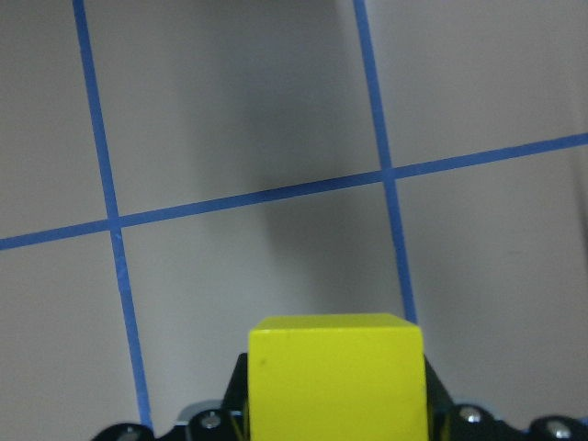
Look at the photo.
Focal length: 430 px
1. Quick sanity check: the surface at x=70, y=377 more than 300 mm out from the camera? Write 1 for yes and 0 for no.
1
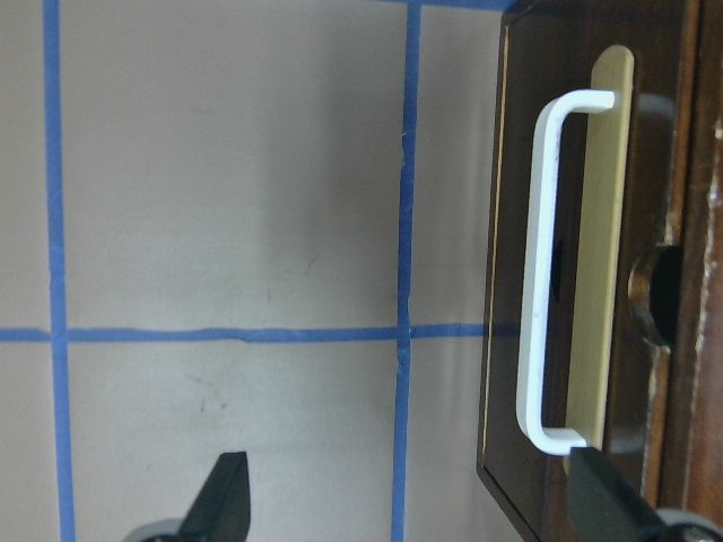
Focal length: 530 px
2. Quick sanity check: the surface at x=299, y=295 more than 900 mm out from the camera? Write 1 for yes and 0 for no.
0
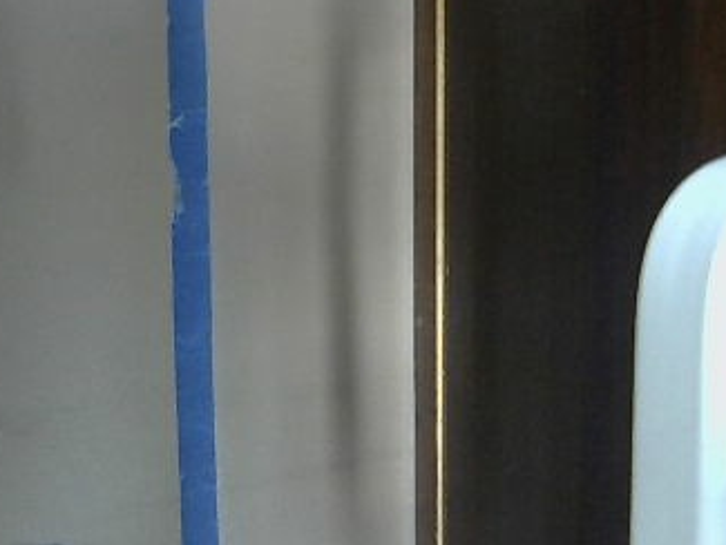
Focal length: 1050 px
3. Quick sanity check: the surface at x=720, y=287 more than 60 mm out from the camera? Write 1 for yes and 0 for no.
1
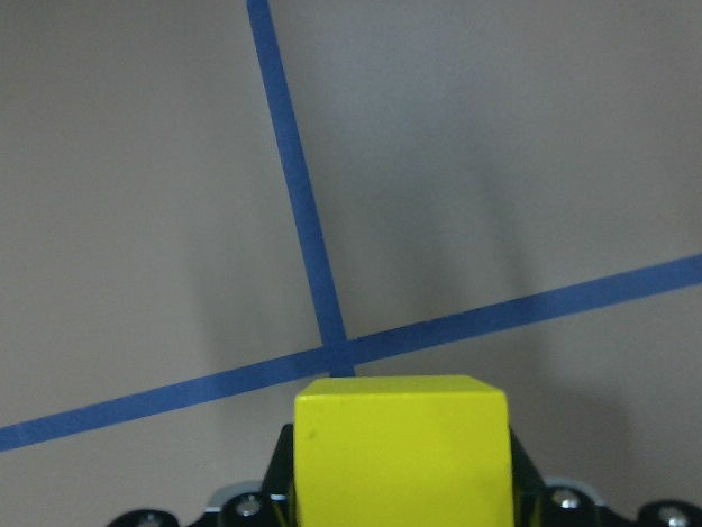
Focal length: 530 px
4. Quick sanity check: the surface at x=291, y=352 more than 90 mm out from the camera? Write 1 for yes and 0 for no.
1
